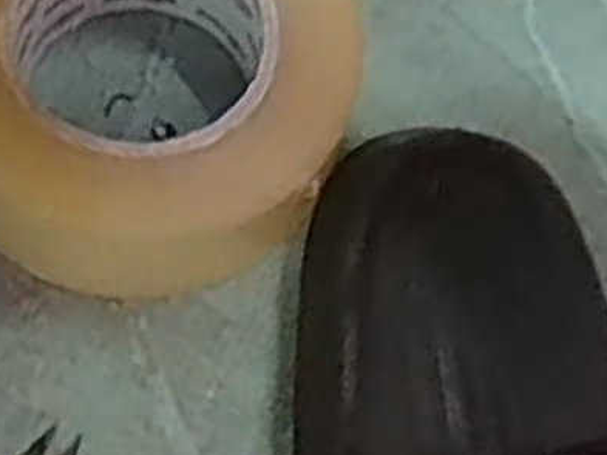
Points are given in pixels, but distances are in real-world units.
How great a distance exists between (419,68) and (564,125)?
0.052 metres

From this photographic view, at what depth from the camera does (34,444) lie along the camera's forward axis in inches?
14.04

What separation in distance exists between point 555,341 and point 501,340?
1.6 cm

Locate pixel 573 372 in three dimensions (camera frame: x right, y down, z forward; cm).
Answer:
(7.7, 4.2, 36.6)

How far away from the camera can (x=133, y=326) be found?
37.6 cm

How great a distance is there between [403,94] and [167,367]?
0.122 metres

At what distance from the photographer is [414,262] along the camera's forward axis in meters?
0.374

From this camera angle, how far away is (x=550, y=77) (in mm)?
429

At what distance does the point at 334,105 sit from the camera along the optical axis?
364 millimetres

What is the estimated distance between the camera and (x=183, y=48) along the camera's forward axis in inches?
16.30

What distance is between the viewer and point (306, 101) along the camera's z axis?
36.2 centimetres

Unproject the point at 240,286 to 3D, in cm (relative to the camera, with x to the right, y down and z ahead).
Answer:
(-2.0, 1.8, 38.3)

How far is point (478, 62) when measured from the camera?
428 millimetres

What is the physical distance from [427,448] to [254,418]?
52 millimetres

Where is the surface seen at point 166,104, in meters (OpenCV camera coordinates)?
(-0.045, -0.041, 0.406)

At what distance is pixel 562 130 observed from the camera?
0.423 meters

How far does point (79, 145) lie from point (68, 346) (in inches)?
2.55

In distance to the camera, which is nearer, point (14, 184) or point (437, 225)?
point (14, 184)

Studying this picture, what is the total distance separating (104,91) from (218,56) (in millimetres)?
41
